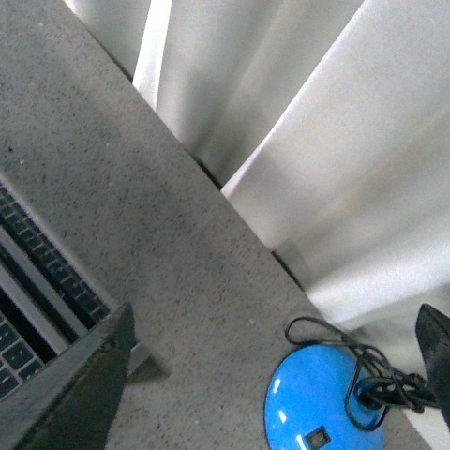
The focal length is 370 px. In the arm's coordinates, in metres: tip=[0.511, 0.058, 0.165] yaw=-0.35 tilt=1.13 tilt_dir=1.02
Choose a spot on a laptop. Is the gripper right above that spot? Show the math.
Laptop: pixel (18, 299)
Spot straight below the gripper: (116, 412)
Gap right in the image ~ -0.096 m
Gap up in the image ~ 0.078 m
Image right, in the arm's axes = (cos(yaw), sin(yaw)) = (cos(-0.35), sin(-0.35)) = (0.939, -0.343)
Image up, in the arm's axes = (-sin(yaw), cos(yaw)) = (0.343, 0.939)
Move = gap right * image right + gap up * image up = -0.096 * (0.939, -0.343) + 0.078 * (0.343, 0.939) = (-0.063, 0.106) m
Goal = tip + move = (0.511, 0.058) + (-0.063, 0.106) = (0.448, 0.164) m
Distance to move = sqrt((-0.063)**2 + 0.106**2) = 0.123 m
Lined up (within 0.02 m)? 0.123 >= 0.02, so no
